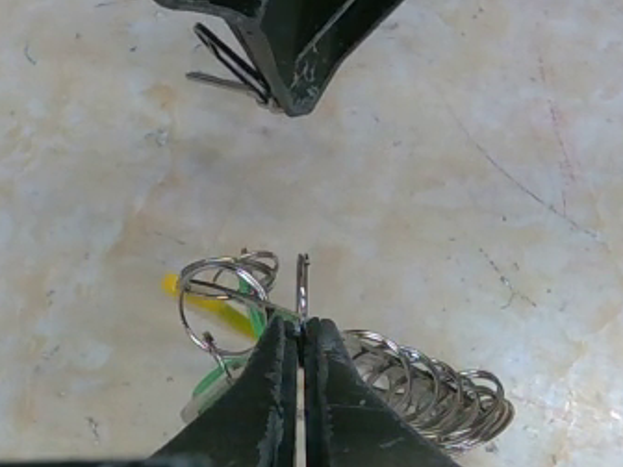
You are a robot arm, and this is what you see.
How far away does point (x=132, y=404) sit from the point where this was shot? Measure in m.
0.279
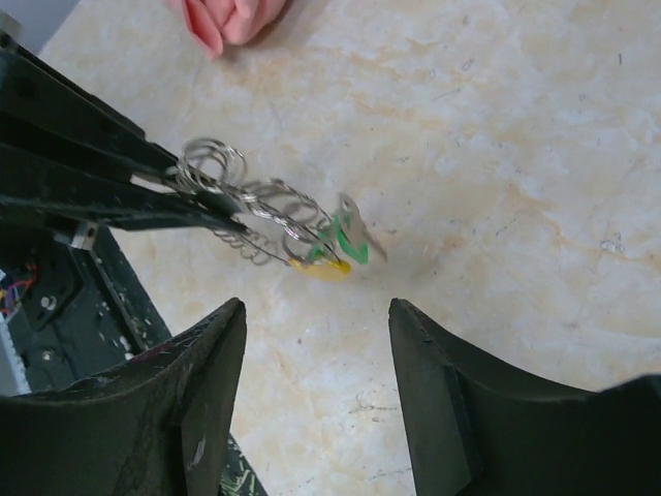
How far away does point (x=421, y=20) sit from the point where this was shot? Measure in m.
0.310
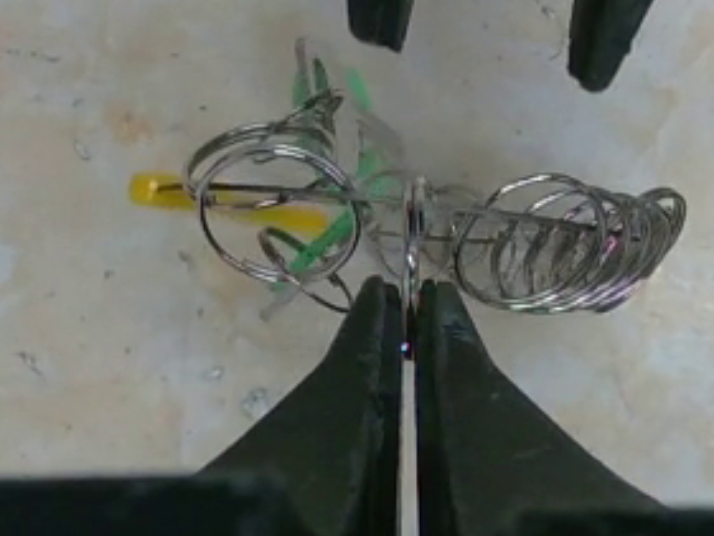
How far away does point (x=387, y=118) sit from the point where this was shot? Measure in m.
0.259
